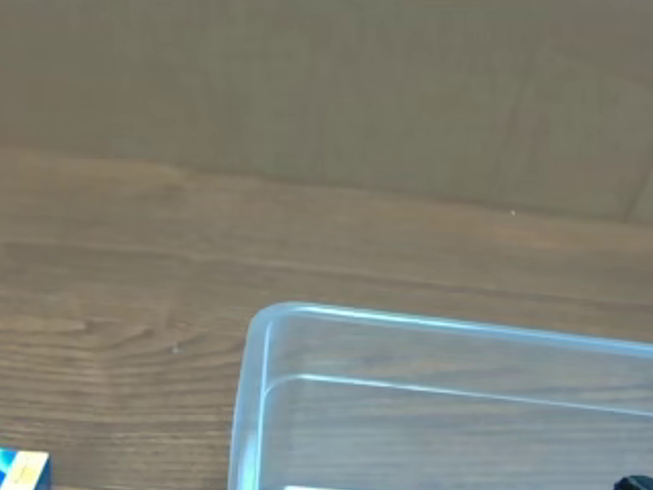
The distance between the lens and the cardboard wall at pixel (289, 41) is 559 mm.
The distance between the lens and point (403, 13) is 555 mm.
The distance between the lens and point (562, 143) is 623 mm.
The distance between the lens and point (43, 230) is 466 mm.
